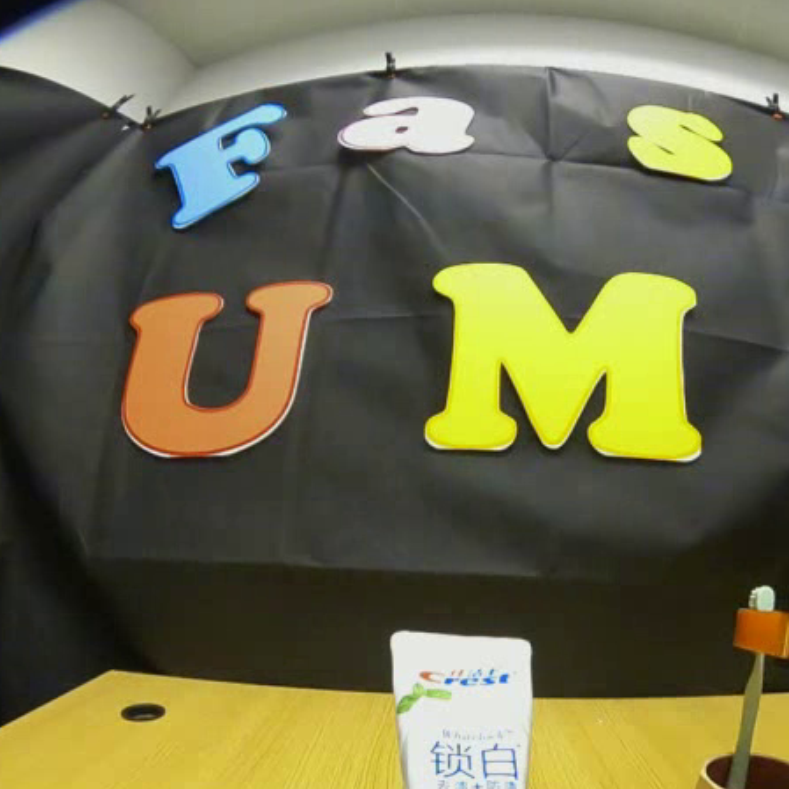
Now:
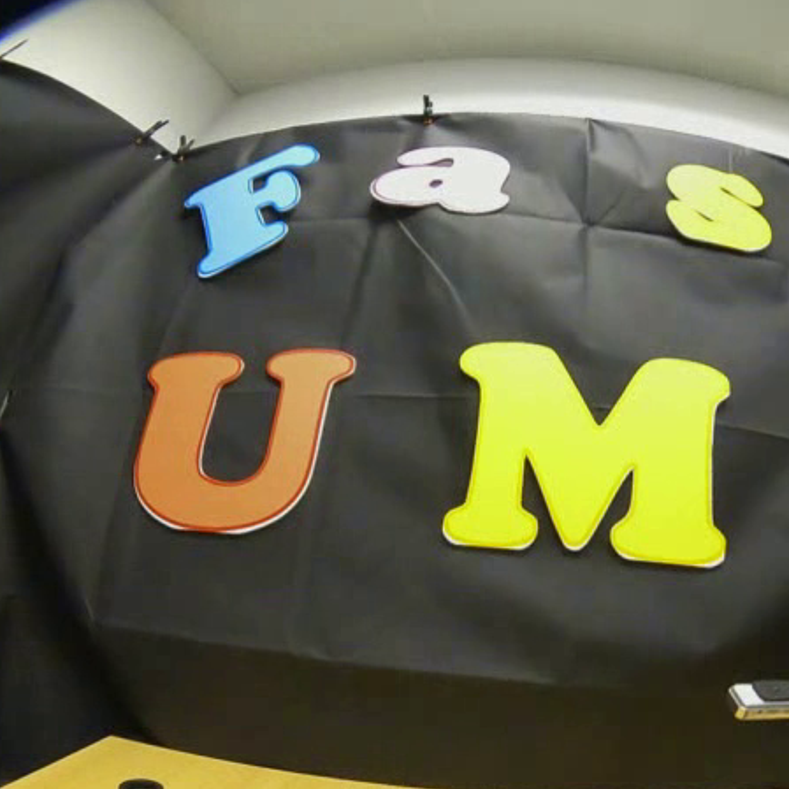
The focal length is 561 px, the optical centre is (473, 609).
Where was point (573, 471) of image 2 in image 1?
[548, 376]
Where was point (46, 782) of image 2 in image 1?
[47, 716]
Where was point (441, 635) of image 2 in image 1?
[430, 538]
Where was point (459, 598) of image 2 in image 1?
[445, 499]
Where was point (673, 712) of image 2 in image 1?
[660, 601]
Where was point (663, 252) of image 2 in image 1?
[627, 181]
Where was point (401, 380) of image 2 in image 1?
[377, 304]
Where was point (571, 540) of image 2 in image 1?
[550, 439]
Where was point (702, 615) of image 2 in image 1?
[682, 509]
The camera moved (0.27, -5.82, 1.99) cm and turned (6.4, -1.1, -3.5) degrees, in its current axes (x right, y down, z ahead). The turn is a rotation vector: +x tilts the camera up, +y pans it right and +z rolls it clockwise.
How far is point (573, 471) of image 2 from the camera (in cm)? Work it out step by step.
Match in image 1: (548, 376)
Lens distortion: too large to triangulate
Estimated depth: about 64.1 cm
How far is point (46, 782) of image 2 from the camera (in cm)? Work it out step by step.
Match in image 1: (47, 716)
Lens distortion: too large to triangulate
Estimated depth: about 44.2 cm
